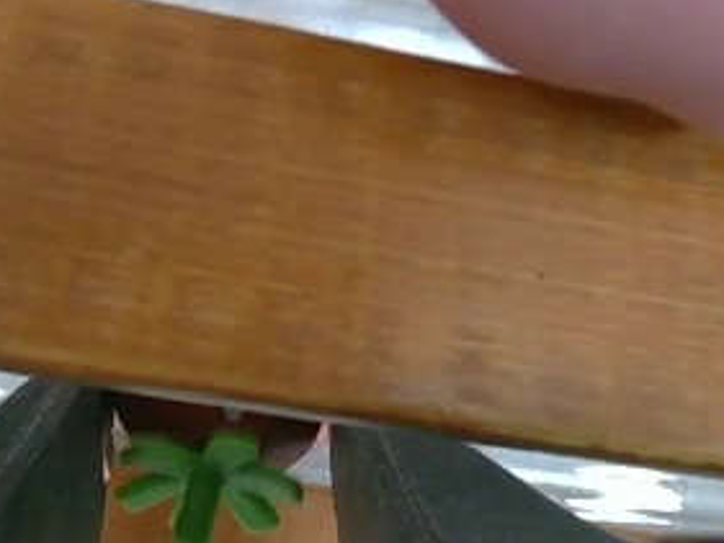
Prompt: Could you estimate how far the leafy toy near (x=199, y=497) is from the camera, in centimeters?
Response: 13.5 cm.

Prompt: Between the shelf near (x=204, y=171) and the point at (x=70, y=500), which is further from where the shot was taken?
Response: The point at (x=70, y=500).

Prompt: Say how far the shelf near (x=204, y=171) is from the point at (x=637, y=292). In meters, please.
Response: 0.023 m.

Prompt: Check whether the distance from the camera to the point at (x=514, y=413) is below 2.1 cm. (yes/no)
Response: No.

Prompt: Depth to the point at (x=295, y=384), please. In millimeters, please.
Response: 50 mm.

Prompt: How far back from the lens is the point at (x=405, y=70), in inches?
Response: 2.1 in.

